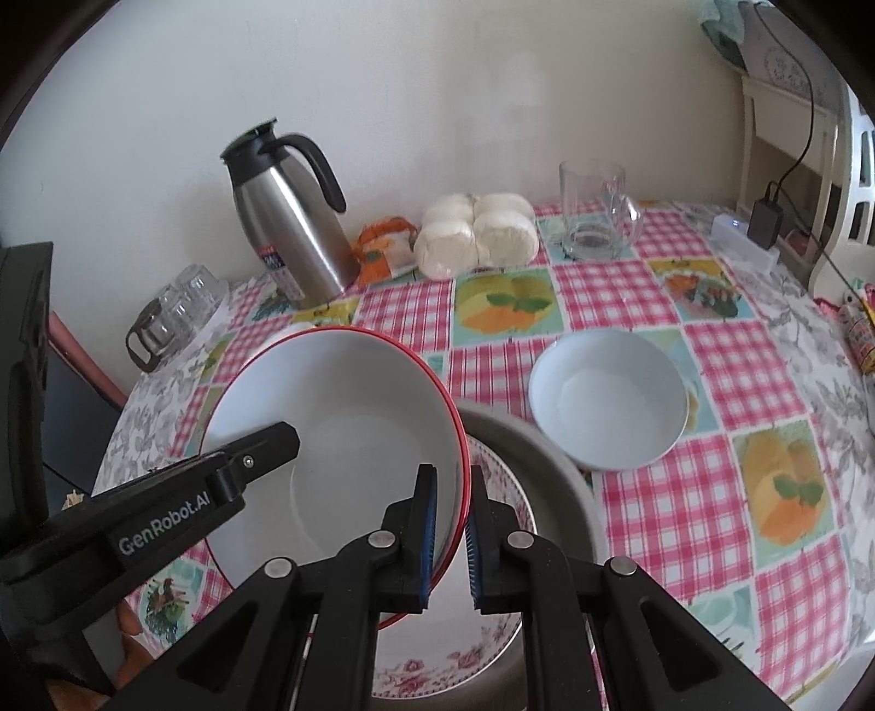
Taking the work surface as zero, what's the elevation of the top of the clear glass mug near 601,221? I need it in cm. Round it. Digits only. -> 11
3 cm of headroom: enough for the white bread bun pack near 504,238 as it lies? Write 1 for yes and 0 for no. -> 0
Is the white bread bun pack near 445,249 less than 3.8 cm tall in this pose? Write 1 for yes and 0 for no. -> 0
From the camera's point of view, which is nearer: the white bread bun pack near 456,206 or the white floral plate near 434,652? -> white floral plate
